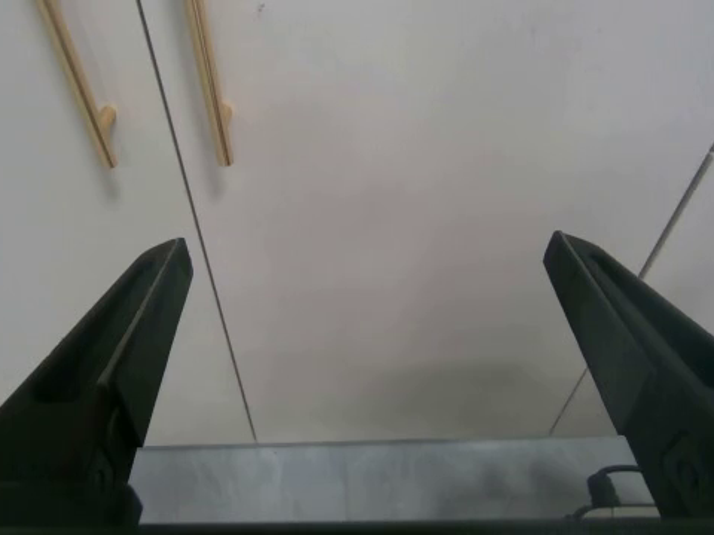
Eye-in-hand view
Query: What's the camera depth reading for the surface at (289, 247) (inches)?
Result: about 15.2 inches
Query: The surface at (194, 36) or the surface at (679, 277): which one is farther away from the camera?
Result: the surface at (679, 277)
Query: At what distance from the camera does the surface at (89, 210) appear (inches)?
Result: about 13.8 inches
